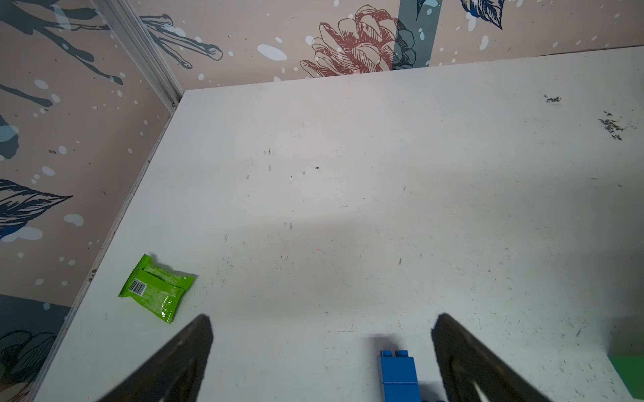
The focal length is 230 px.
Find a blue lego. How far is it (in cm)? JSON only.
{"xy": [396, 369], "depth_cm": 21.4}
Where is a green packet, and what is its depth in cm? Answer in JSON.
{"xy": [157, 288], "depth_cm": 29.0}
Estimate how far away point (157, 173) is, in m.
0.42
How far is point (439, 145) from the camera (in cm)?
39.2
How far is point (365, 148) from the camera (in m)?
0.40
